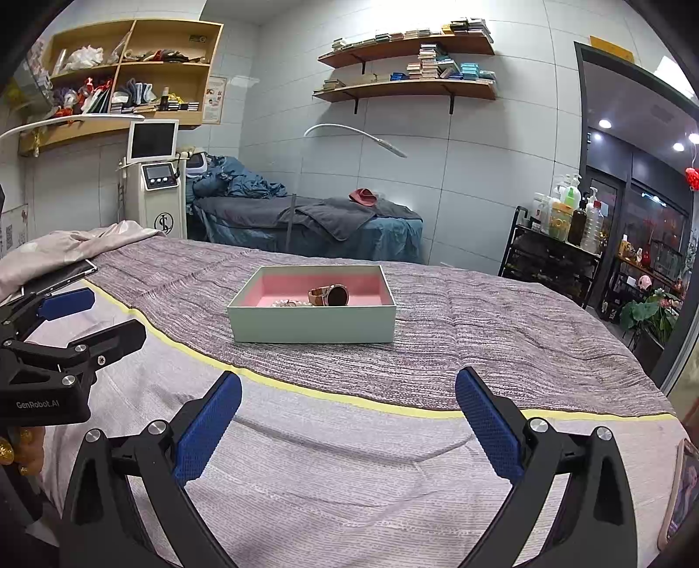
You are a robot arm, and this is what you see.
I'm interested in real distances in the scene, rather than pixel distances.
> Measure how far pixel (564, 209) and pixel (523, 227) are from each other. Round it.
About 17 centimetres
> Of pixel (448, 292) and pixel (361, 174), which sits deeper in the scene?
Pixel (361, 174)
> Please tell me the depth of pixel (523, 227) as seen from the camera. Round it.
About 73 centimetres
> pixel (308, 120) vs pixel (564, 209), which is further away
Pixel (308, 120)
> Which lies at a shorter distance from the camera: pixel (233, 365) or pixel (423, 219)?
Pixel (233, 365)
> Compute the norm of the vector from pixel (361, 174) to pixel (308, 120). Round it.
About 74 centimetres
